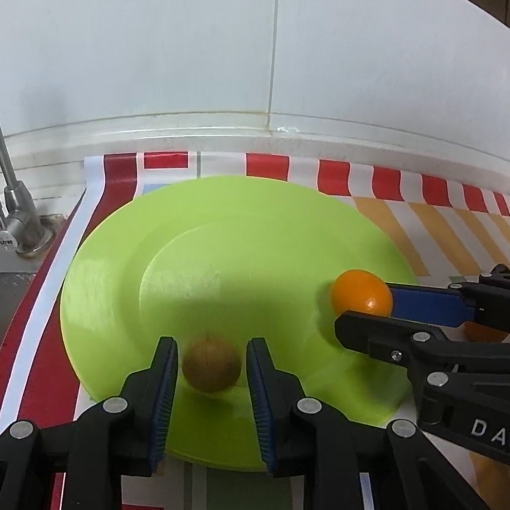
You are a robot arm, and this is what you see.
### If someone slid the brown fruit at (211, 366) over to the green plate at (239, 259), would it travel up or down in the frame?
up

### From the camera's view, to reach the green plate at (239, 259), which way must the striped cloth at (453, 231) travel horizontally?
left

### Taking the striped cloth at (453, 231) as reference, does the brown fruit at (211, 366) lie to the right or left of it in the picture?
left

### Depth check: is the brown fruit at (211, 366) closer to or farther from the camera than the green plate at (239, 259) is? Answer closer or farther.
closer

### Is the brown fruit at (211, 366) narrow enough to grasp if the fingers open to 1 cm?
No

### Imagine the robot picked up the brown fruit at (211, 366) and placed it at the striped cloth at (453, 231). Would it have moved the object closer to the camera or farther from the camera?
farther

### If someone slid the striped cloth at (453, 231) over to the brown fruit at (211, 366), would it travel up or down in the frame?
down

